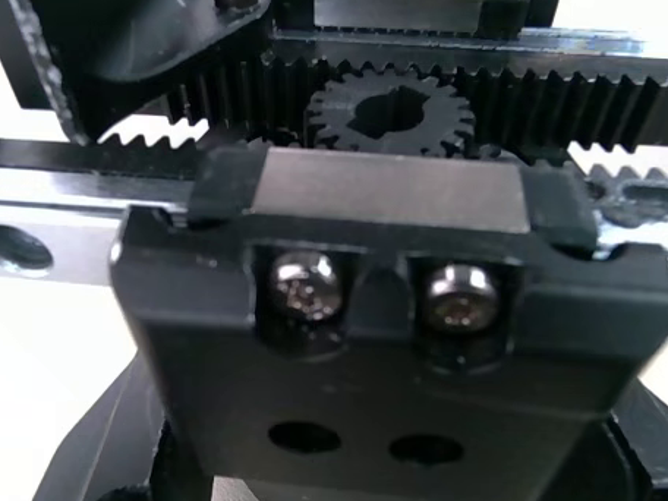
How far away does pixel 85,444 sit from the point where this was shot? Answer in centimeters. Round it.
about 6 cm

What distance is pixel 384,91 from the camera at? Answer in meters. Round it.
about 0.06 m

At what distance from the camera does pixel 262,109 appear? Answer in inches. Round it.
about 3 in

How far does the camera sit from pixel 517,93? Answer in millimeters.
about 69 mm

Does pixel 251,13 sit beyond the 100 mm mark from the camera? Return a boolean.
false

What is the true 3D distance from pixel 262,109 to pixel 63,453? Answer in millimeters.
about 46 mm

